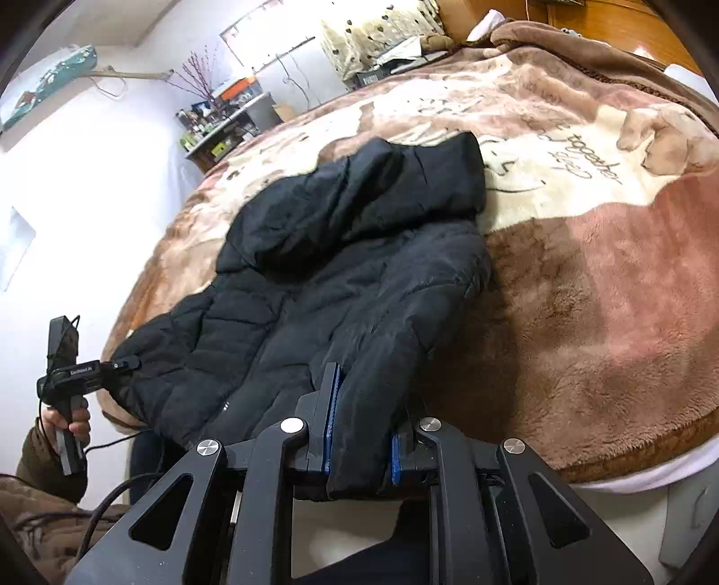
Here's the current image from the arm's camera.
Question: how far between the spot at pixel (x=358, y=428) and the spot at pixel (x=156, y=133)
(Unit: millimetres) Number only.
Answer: 2462

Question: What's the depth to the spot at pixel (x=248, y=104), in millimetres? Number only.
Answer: 1459

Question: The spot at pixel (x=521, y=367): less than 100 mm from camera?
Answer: no

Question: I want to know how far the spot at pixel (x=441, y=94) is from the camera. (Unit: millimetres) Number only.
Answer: 624

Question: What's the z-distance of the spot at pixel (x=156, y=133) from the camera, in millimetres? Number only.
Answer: 1401

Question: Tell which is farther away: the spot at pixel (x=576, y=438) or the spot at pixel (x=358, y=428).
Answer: spot at pixel (x=576, y=438)

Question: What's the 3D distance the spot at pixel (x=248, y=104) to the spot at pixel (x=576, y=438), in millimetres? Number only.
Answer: 2207

